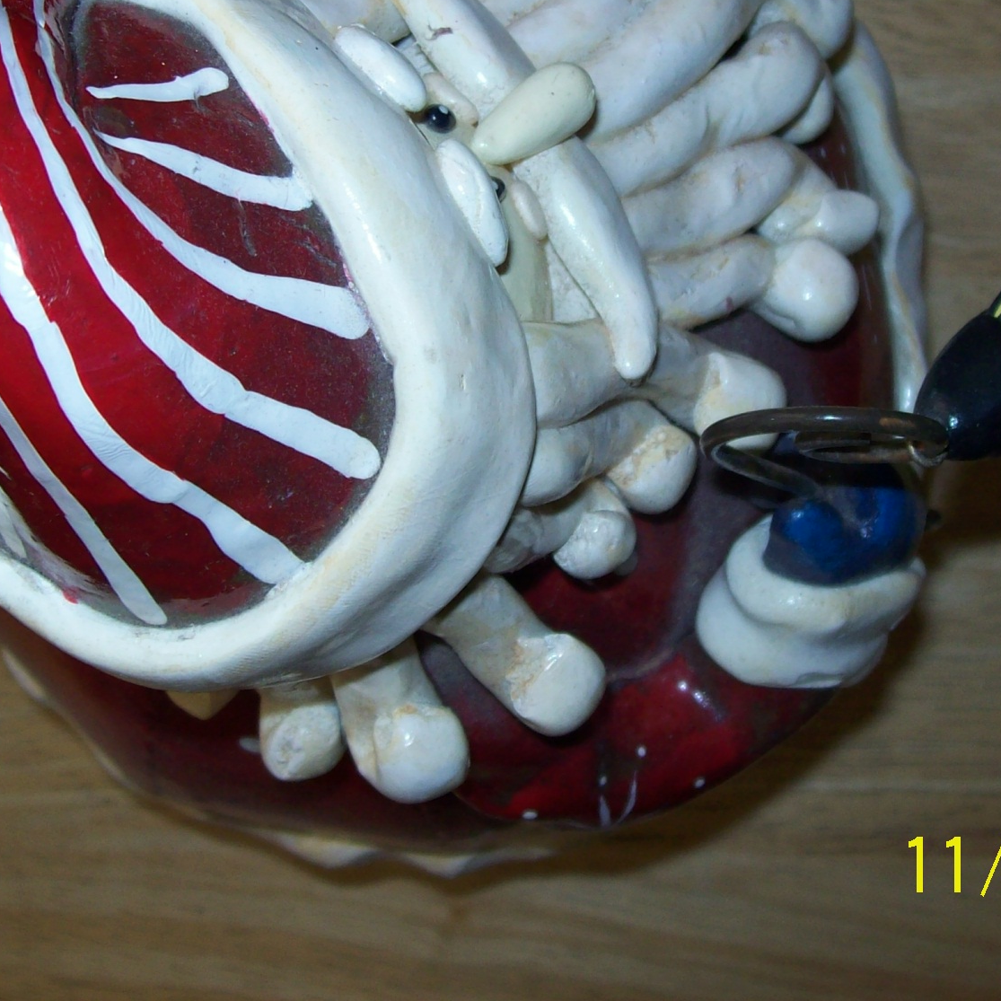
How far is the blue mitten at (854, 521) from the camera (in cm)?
39.0
